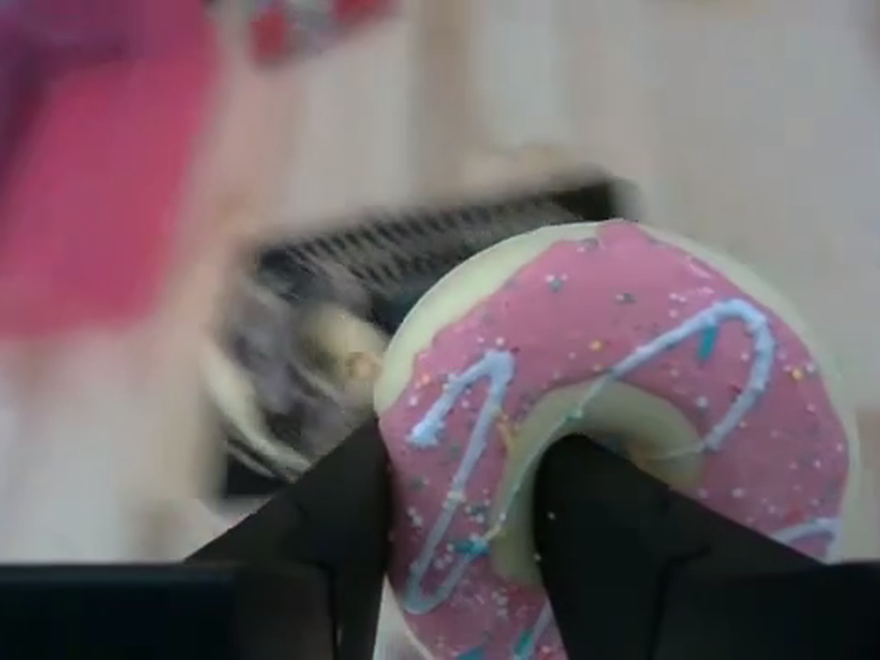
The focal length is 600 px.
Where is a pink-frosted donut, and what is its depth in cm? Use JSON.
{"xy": [600, 329], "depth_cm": 8.3}
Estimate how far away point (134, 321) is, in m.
0.338
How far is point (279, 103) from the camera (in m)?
0.380
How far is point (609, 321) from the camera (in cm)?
8.3
